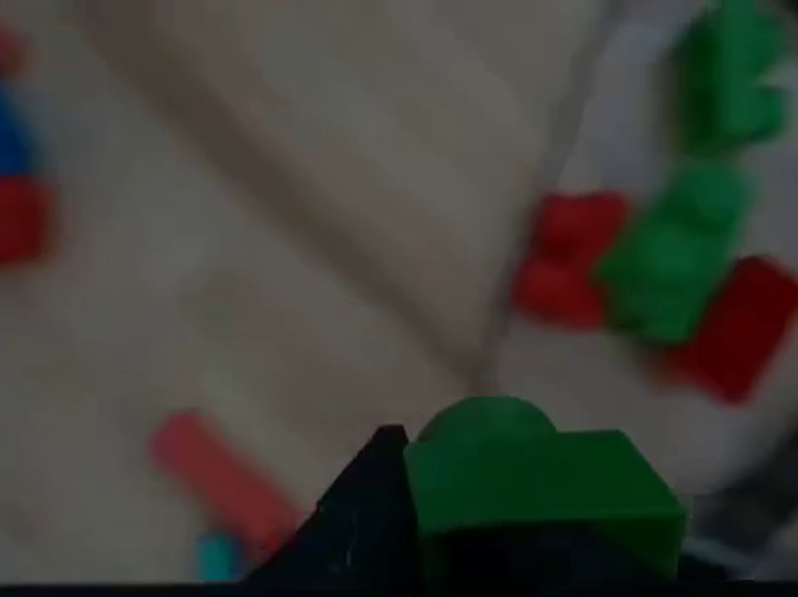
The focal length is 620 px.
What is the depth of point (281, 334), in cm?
31.8
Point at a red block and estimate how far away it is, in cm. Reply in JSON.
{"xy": [758, 306], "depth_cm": 27.4}
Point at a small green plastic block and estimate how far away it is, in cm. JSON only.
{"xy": [659, 273], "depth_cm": 25.3}
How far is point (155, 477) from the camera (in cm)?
31.6
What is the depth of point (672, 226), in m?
0.257
